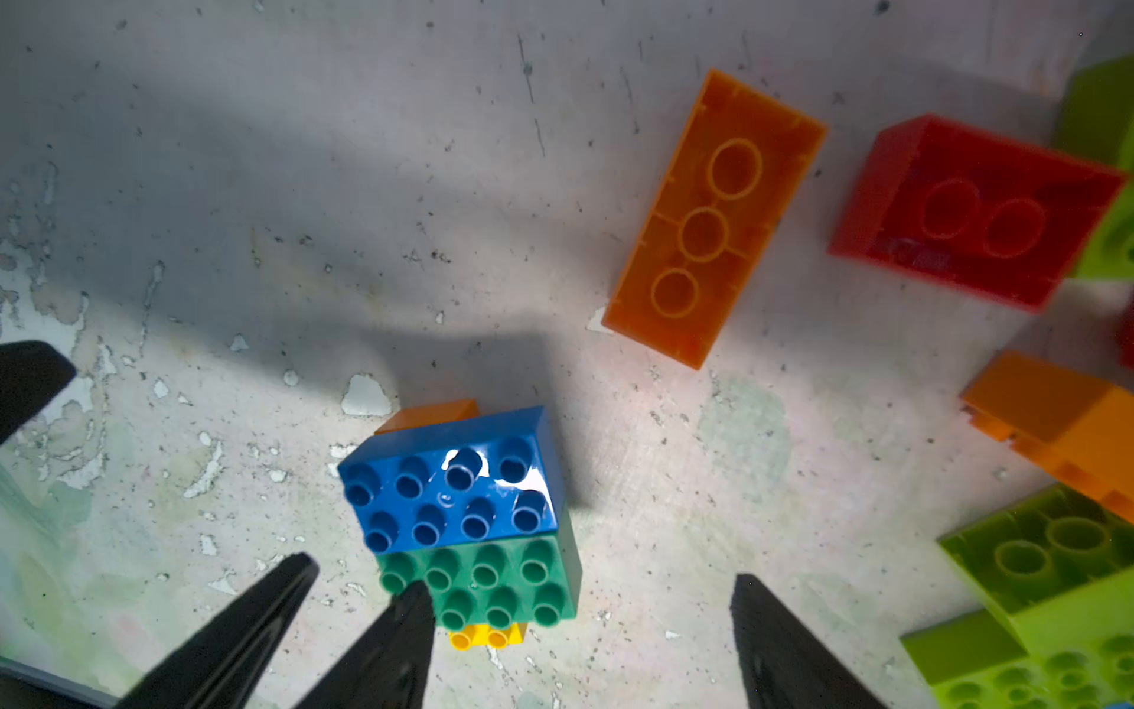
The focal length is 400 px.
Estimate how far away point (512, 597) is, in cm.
12.9
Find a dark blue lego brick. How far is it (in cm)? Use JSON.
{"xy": [462, 481], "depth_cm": 11.6}
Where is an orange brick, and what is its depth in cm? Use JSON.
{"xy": [750, 143], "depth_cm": 10.2}
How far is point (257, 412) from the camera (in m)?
0.17
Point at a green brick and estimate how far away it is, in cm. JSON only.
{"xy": [502, 582], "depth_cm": 12.8}
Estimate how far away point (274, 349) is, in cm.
16.2
